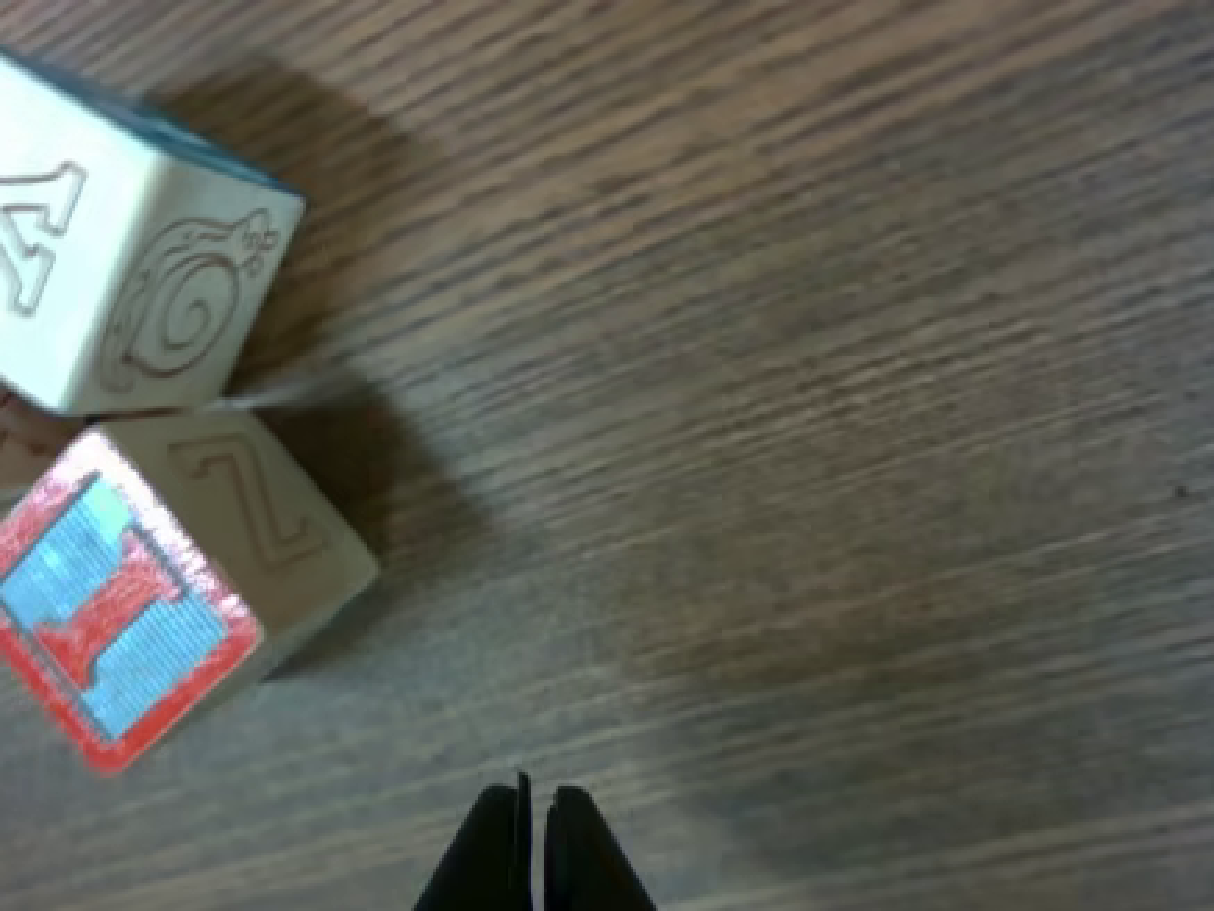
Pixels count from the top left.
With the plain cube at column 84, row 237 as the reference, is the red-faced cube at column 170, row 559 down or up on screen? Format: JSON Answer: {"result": "down"}
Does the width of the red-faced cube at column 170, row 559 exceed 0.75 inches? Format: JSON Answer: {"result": true}
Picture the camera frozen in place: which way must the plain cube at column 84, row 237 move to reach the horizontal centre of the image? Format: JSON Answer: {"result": "right"}
